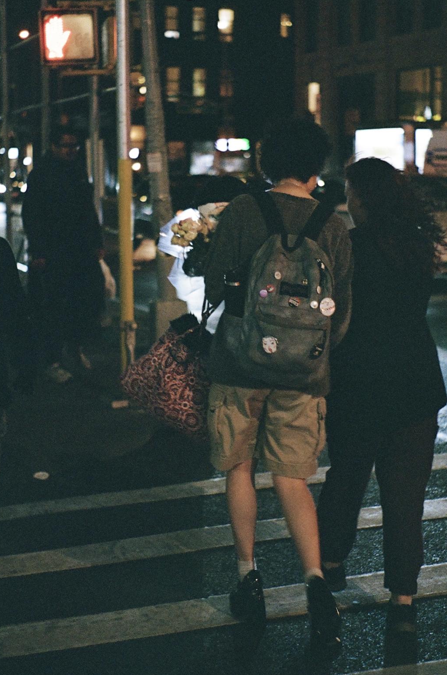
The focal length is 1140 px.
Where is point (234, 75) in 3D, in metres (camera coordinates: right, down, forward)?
(0.59, -14.12, 61.65)

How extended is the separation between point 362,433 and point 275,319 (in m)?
0.78

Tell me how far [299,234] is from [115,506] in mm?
2715

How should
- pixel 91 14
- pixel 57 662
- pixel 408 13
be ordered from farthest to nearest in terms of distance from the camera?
pixel 408 13, pixel 91 14, pixel 57 662

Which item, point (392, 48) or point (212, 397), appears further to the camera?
point (392, 48)

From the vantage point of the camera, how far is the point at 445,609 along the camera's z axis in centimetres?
481

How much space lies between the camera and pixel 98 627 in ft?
15.1

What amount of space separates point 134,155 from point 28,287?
2.16m

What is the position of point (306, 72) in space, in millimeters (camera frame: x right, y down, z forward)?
(3472, -11077, 47810)

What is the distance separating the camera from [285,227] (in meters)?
4.28

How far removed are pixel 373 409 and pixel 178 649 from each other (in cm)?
121

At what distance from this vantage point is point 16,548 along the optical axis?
569cm

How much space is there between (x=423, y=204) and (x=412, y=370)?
67 centimetres

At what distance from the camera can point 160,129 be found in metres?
9.69

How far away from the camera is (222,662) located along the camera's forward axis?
4.23 meters

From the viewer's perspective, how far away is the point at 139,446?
7.81m

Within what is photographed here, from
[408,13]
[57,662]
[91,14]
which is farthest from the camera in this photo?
[408,13]

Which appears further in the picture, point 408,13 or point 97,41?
point 408,13

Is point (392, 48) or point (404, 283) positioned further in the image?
point (392, 48)

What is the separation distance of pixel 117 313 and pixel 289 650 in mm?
10852

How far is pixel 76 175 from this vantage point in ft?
31.4

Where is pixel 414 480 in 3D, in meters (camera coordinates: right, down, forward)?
(0.77, 0.58, 4.60)

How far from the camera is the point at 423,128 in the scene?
30.5m
